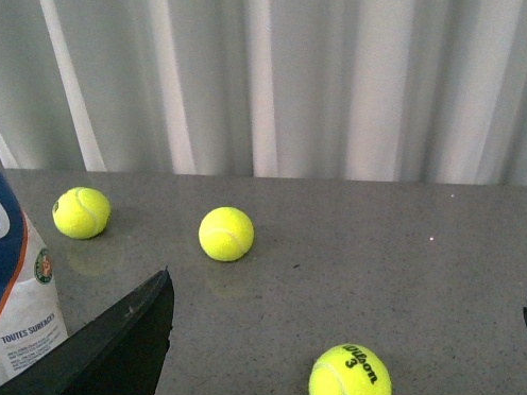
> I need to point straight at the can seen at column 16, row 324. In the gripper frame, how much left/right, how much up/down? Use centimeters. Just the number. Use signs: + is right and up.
(-20.8, -15.3)
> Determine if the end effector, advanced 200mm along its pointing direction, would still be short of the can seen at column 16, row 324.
no
